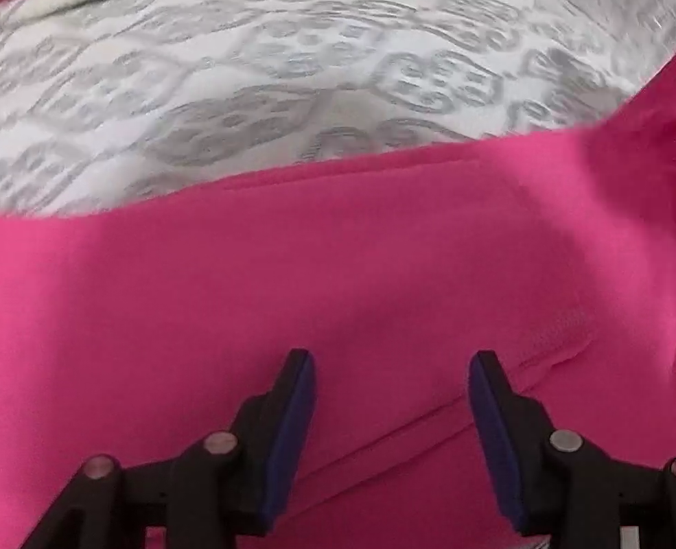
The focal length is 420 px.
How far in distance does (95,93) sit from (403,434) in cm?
26.3

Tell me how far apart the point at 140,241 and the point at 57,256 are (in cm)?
3.8

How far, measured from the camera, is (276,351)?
13.0cm

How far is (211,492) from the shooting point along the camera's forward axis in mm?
67

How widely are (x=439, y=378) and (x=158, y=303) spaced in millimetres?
97

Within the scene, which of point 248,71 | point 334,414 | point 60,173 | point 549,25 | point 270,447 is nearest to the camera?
point 270,447

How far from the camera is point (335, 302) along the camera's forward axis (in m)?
0.139

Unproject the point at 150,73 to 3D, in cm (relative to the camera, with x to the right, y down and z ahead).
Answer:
(-12.7, -12.8, 23.4)

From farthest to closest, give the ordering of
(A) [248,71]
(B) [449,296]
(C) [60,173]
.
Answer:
(A) [248,71] → (C) [60,173] → (B) [449,296]

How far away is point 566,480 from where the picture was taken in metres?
0.064

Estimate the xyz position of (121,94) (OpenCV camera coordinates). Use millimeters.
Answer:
(-140, -110, 224)

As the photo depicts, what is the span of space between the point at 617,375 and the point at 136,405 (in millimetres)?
176

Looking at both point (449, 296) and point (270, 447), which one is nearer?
point (270, 447)

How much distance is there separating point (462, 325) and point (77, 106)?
0.257 metres

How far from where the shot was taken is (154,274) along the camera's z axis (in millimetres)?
140

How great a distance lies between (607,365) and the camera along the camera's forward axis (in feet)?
0.459

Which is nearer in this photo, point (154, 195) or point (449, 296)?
point (449, 296)

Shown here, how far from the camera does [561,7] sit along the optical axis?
0.361 meters

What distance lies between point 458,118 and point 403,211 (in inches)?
4.72

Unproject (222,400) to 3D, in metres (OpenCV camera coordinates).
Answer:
(-0.036, 0.038, 0.122)

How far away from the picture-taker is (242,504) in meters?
0.069

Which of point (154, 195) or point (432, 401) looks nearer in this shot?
point (432, 401)

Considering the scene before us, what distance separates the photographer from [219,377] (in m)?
0.125
